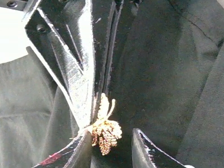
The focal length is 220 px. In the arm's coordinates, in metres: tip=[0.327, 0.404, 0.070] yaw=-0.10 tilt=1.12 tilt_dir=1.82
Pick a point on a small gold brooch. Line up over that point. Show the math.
Small gold brooch: at (106, 130)
Spot straight below the gripper: (114, 133)
Offset right in the image ≈ -0.003 m
Offset up in the image ≈ 0.003 m
Image right, in the arm's axes = (cos(yaw), sin(yaw)) = (cos(-0.10), sin(-0.10)) = (0.995, -0.100)
Image up, in the arm's axes = (-sin(yaw), cos(yaw)) = (0.100, 0.995)
Move = offset right · image right + offset up · image up = -0.003 · (0.995, -0.100) + 0.003 · (0.100, 0.995) = (-0.003, 0.003) m
New position = tip + move = (0.327, 0.404) + (-0.003, 0.003) = (0.324, 0.407) m
Distance to move = √((-0.003)² + 0.003²) = 0.004 m
Already lined up (within 0.02 m)? 0.004 < 0.02, so yes
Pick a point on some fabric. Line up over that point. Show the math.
Fabric: at (162, 68)
Spot straight below the gripper: (114, 133)
Offset right in the image ≈ 0.022 m
Offset up in the image ≈ 0.051 m
Image right, in the arm's axes = (cos(yaw), sin(yaw)) = (cos(-0.10), sin(-0.10)) = (0.995, -0.100)
Image up, in the arm's axes = (-sin(yaw), cos(yaw)) = (0.100, 0.995)
Move = offset right · image right + offset up · image up = 0.022 · (0.995, -0.100) + 0.051 · (0.100, 0.995) = (0.027, 0.049) m
New position = tip + move = (0.327, 0.404) + (0.027, 0.049) = (0.354, 0.453) m
Distance to move = √(0.027² + 0.049²) = 0.056 m
Already lined up (within 0.02 m)? 0.056 ≥ 0.02, so no
